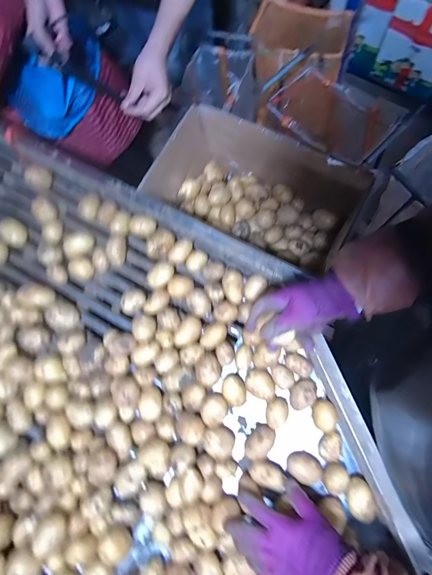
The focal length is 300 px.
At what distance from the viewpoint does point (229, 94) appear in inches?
31.80

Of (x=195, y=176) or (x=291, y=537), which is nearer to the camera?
(x=291, y=537)

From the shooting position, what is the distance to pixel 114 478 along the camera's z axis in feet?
1.603

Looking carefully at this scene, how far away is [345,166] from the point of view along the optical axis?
0.573 m

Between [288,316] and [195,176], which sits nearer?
[288,316]

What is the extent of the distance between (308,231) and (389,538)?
1.997 ft

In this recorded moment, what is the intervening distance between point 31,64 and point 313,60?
0.730m

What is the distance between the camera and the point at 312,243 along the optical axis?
747 mm

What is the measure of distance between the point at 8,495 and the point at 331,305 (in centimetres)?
58.8

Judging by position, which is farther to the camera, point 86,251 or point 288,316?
point 86,251

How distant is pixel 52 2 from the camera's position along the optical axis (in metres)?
0.578

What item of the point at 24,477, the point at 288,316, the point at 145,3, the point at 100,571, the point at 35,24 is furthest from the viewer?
the point at 145,3

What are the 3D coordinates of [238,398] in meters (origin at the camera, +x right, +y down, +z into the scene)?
(0.038, 0.188, 0.506)

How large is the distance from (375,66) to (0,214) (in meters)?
1.611

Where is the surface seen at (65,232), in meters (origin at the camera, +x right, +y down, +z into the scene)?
(-0.312, -0.115, 0.623)

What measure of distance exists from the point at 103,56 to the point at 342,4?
3.667ft

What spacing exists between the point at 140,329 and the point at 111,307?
0.321 ft

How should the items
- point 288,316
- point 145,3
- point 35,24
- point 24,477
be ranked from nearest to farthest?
point 288,316, point 24,477, point 35,24, point 145,3

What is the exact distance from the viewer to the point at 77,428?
0.513 meters

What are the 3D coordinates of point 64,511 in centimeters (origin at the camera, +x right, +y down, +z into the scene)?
(-23.7, 35.1, 46.9)

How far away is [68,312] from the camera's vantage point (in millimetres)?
571

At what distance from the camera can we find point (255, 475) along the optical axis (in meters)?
0.477

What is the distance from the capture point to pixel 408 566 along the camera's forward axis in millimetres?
425
